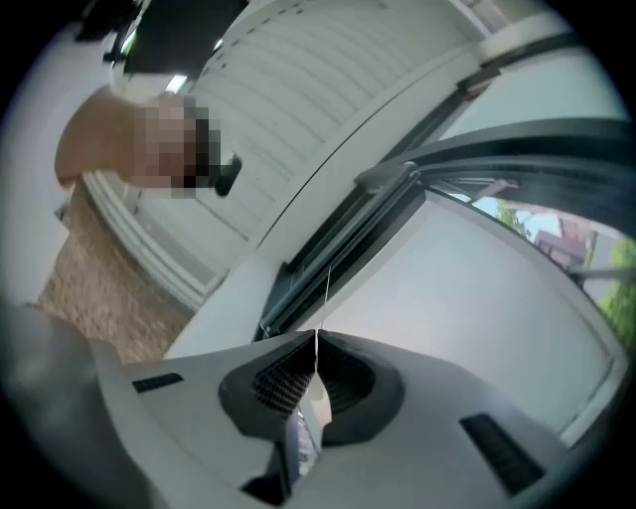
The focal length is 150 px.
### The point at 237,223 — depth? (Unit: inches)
58.0in

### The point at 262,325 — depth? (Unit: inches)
23.6in

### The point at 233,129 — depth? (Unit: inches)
43.2in

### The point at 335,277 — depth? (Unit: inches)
20.5in

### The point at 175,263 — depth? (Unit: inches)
47.6in

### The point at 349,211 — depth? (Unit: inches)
44.7in

